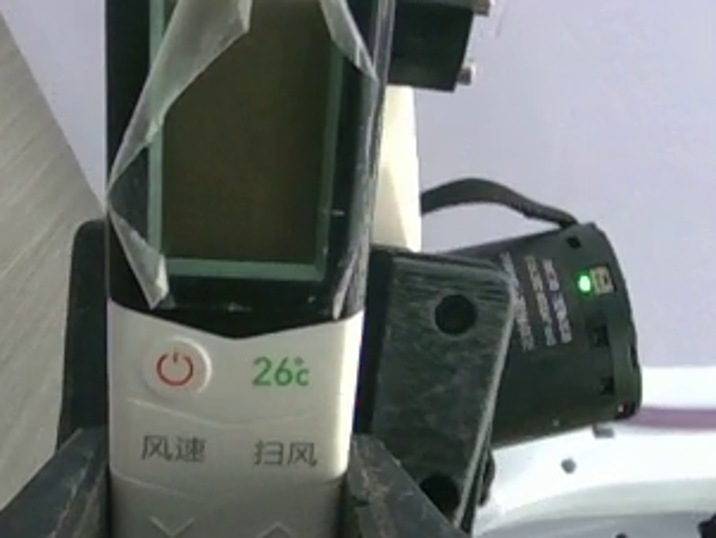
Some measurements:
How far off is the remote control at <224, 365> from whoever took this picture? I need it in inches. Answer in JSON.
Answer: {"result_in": 4.6}
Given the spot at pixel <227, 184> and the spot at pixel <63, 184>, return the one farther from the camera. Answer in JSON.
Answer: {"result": "spot at pixel <63, 184>"}
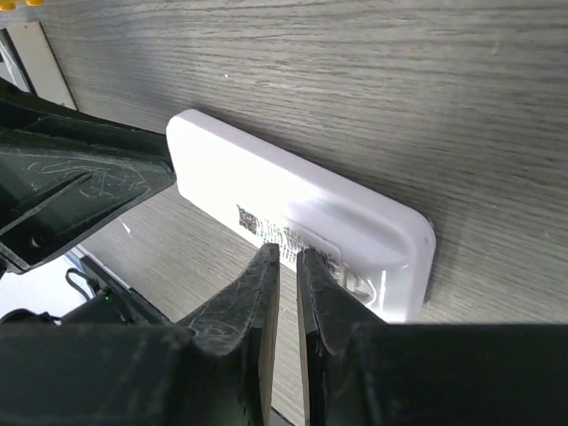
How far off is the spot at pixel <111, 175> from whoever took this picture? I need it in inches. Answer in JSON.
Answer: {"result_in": 7.7}
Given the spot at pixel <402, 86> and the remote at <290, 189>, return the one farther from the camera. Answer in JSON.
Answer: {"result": "remote at <290, 189>"}
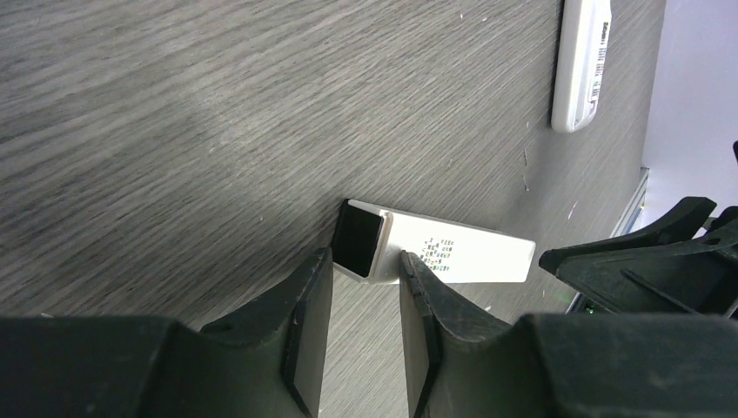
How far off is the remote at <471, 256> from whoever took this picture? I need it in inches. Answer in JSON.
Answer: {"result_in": 7.6}
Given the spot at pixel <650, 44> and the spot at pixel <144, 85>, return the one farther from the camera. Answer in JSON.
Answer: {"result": "spot at pixel <650, 44>"}
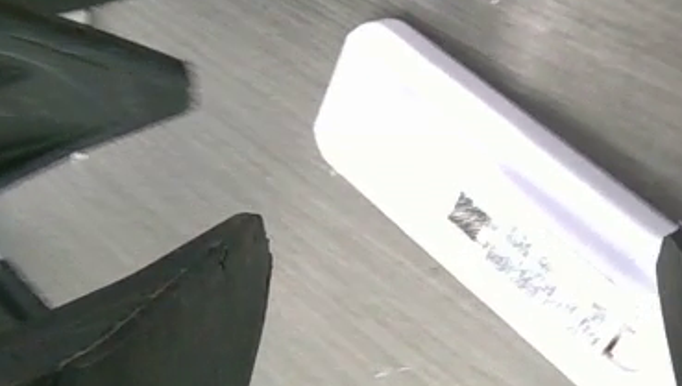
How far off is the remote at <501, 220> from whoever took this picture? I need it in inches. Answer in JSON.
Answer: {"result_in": 7.9}
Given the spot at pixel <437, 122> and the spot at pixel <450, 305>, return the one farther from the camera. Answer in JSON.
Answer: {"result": "spot at pixel <450, 305>"}
